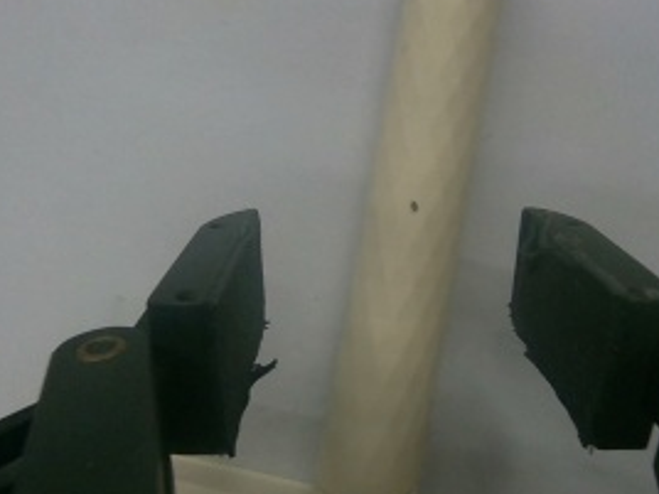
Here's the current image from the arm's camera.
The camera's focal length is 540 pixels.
Give the depth of the point at (446, 119) relative to the camera.
[a] 19.4 cm
[b] 11.5 cm
Answer: b
Looking at this photo, is the point at (360, 232) or the point at (20, 129) farther from where the picture was taken?
[a] the point at (20, 129)
[b] the point at (360, 232)
Answer: a
Which of the point at (180, 392) and the point at (264, 426) is at the greater distance from the camera?
[a] the point at (180, 392)
[b] the point at (264, 426)
Answer: b
Determine whether the point at (109, 114) is located at a distance greater than 12 cm from the camera.
[a] Yes
[b] No
Answer: a
So how far away from us is the point at (507, 131) in this picture?
[a] 4.8 cm
[b] 7.9 cm
[c] 13.1 cm
Answer: c
distance from the point at (109, 114) to the point at (20, 129)?
[a] 10.2 cm
[b] 1.3 cm
[c] 2.6 cm
[d] 5.2 cm
Answer: c
